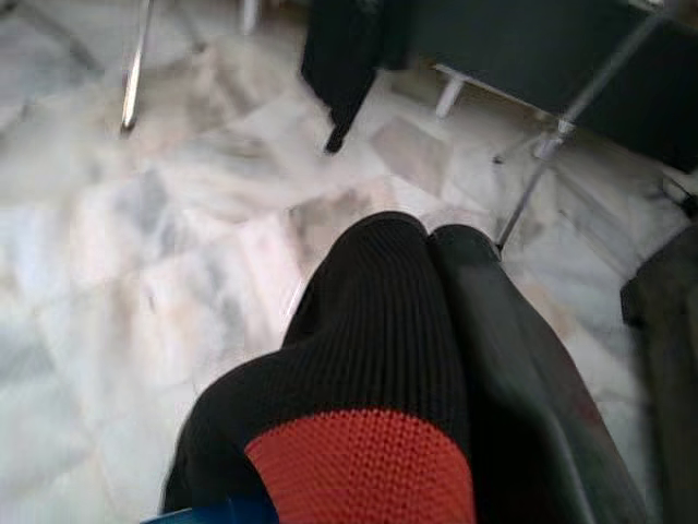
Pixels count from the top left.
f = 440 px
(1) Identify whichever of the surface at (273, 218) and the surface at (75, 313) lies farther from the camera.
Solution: Looks like the surface at (273, 218).
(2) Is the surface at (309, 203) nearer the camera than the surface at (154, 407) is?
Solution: no
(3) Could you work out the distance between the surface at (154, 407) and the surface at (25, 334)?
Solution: Straight line: 11.1 in.
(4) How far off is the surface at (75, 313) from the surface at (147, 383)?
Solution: My estimate is 8.1 in.
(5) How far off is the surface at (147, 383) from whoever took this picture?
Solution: 33.1 in or so.
